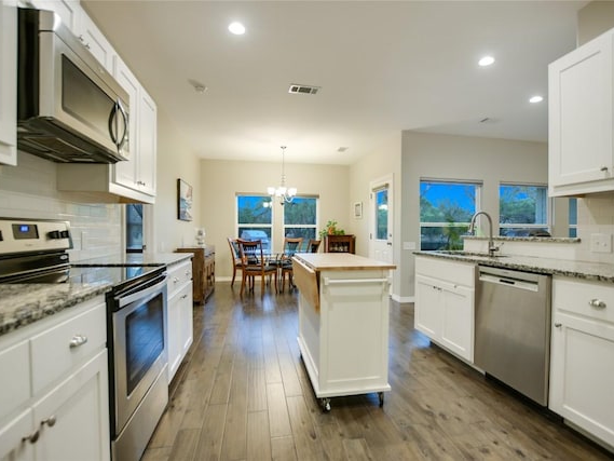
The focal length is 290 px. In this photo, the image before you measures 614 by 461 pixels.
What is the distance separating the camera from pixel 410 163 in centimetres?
466

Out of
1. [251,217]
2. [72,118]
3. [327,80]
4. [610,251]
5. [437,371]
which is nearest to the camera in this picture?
[72,118]

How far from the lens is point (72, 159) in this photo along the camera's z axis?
1725 millimetres

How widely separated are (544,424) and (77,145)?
3051mm

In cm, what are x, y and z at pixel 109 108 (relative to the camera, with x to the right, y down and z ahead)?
(-110, -68, 163)

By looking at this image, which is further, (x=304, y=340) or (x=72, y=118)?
(x=304, y=340)

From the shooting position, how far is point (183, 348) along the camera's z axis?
8.03ft

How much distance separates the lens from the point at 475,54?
259cm

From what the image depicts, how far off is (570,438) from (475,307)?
2.85ft

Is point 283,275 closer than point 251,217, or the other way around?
point 283,275

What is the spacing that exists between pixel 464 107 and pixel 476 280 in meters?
2.60

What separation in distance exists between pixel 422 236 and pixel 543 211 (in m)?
2.43

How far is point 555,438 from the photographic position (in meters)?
1.58

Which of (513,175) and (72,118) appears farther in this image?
(513,175)

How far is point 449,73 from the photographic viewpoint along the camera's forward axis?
115 inches

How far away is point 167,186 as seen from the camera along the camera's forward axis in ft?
13.2

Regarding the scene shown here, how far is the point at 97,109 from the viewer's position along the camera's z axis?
152 centimetres

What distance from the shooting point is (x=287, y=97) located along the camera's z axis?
3444 millimetres

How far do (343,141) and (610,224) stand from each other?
3.90 meters

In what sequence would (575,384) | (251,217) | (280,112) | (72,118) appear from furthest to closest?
(251,217) → (280,112) → (575,384) → (72,118)

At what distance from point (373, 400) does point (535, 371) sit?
1032mm

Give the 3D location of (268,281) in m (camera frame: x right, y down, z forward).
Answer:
(-0.84, 1.10, 6.27)

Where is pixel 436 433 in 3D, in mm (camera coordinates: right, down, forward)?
(749, 1170, 1641)
